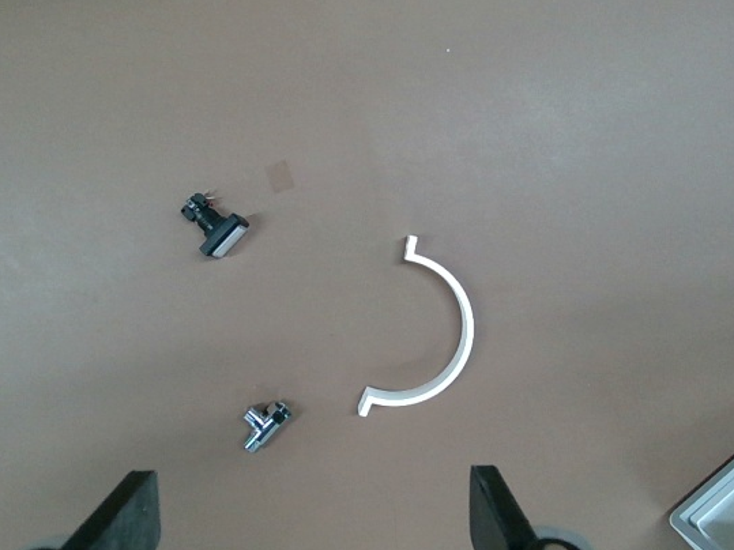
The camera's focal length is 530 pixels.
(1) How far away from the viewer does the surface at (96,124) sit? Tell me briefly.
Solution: Maybe 21.1 inches.
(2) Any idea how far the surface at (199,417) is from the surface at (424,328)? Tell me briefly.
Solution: Just about 10.2 inches.
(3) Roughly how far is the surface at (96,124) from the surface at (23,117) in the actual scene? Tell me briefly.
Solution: Around 3.0 inches.
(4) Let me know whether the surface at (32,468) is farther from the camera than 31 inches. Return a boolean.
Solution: False
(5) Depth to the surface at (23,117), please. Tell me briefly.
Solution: The depth is 20.9 inches.
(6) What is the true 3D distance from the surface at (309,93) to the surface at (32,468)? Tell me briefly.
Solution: Best guess: 19.8 inches.
